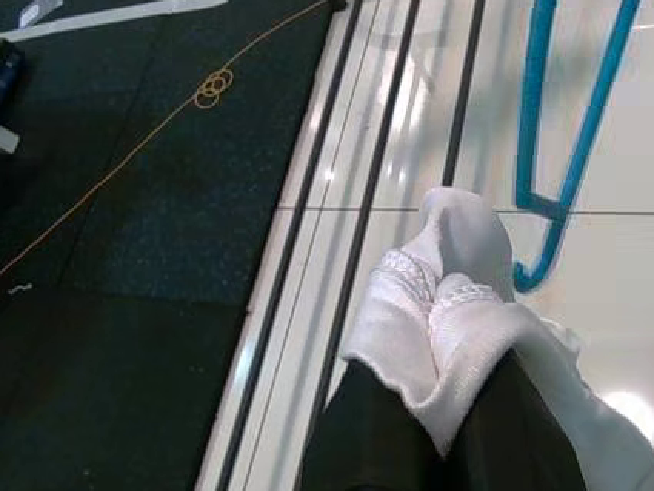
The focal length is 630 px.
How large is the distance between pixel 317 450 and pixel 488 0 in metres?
1.10

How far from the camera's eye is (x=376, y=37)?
1121 millimetres

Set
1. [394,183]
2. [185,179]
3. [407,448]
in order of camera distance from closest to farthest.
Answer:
1. [407,448]
2. [394,183]
3. [185,179]

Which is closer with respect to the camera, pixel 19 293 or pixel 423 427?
pixel 423 427

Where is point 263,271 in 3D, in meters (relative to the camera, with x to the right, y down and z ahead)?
(-0.100, 0.042, 1.017)

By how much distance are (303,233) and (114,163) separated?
1.627ft

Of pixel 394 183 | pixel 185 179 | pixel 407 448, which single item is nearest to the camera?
pixel 407 448

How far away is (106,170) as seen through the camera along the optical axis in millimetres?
1292

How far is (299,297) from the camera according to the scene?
971mm

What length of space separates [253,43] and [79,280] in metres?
0.56

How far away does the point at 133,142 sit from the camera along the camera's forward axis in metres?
1.29

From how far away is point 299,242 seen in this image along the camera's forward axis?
1014mm

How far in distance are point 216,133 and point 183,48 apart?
10.90 inches

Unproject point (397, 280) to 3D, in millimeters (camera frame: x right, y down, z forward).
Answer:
(11, 5, 95)

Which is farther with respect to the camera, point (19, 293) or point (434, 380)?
point (19, 293)

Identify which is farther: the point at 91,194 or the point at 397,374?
the point at 91,194

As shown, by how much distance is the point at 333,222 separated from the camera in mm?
999

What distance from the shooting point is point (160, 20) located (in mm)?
1426

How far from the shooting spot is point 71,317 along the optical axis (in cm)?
116.4

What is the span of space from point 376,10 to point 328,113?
0.34 metres

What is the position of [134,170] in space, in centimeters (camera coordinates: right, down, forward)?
(-37.5, -14.8, 125.1)

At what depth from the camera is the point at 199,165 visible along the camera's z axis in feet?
3.84
